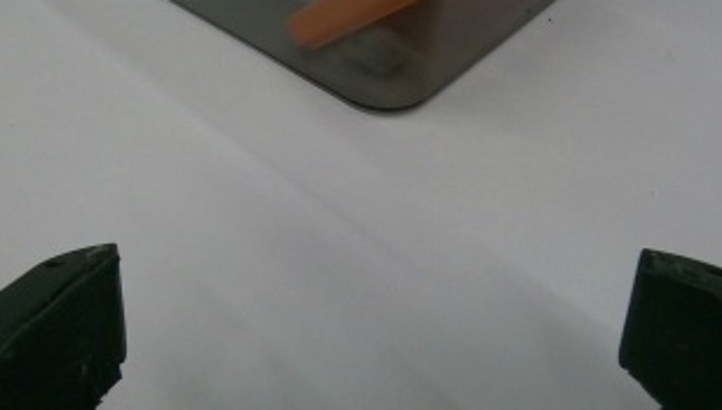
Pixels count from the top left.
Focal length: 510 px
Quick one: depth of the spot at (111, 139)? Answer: 17.5 cm
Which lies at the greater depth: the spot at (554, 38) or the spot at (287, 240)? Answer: The spot at (554, 38)
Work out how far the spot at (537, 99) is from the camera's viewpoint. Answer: 20.5 cm
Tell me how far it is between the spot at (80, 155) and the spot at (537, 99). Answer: 17.1 cm
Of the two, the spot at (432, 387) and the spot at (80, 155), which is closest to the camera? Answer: The spot at (432, 387)
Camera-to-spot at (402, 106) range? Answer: 19.2 cm
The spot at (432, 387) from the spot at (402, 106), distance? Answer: 10.5 cm
